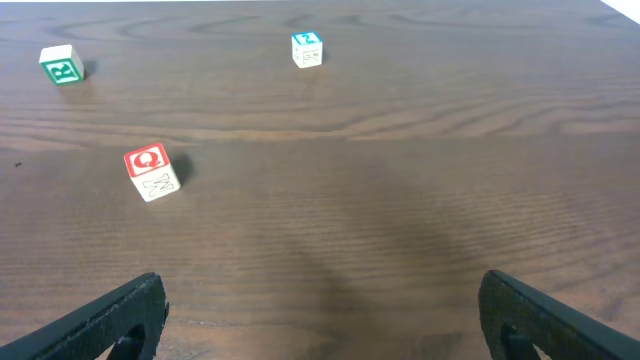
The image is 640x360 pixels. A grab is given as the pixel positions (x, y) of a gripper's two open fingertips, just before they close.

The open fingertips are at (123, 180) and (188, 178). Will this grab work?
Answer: Yes

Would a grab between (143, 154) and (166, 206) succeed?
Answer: Yes

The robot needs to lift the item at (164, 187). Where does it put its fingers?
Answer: [[124, 190], [187, 167]]

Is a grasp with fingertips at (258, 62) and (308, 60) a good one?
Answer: No

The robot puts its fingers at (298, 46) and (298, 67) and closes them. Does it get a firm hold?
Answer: Yes

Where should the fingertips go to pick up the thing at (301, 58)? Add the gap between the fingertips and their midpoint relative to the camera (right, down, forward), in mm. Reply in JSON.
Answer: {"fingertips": [[282, 57], [330, 55]], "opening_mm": 61, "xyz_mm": [-13, -152, 404]}

